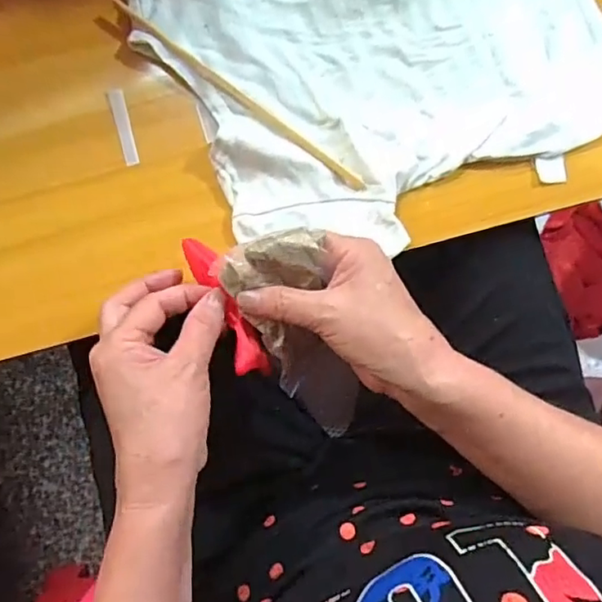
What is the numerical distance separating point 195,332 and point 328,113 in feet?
0.63

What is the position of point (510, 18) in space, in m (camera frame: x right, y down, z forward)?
(0.159, -0.214, 0.419)

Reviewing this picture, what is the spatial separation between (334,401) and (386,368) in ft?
0.69

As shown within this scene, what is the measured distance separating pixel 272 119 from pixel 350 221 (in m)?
0.09

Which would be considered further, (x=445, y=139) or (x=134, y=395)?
(x=445, y=139)

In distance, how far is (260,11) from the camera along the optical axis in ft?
1.38

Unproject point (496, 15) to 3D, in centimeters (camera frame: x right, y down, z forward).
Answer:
(14.8, -21.6, 42.0)

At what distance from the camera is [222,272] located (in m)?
0.33

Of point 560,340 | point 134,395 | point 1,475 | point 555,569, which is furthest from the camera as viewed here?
point 1,475

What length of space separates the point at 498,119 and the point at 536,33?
0.08 m

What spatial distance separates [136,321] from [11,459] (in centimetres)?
70.9

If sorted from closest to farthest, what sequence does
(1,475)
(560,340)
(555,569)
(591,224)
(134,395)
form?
(555,569) < (134,395) < (560,340) < (591,224) < (1,475)

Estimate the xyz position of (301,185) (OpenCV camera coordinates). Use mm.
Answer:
(0, -83, 400)

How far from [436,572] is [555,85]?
351 mm

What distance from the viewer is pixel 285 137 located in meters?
0.40

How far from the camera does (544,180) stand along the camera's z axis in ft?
1.33

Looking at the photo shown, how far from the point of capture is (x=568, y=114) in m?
0.41

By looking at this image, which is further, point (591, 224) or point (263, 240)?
point (591, 224)

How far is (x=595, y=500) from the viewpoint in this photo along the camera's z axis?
12.04 inches

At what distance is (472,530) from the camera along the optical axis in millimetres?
257

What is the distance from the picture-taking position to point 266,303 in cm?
33.4

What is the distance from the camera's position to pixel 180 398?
30.2cm

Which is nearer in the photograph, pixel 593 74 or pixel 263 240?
pixel 263 240
